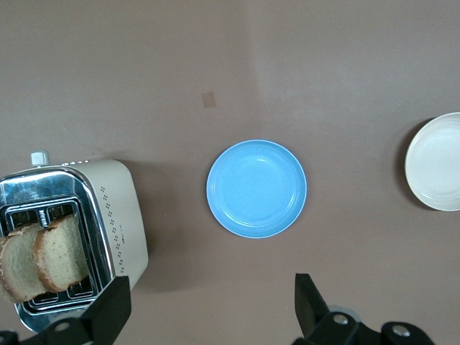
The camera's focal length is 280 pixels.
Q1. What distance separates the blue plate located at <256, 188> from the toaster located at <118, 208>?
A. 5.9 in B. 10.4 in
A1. B

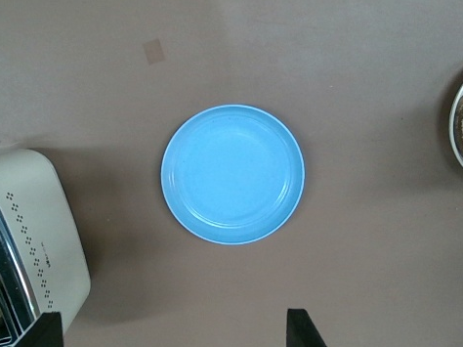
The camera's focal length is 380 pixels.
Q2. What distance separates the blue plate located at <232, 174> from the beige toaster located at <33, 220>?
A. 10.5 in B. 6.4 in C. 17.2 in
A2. A

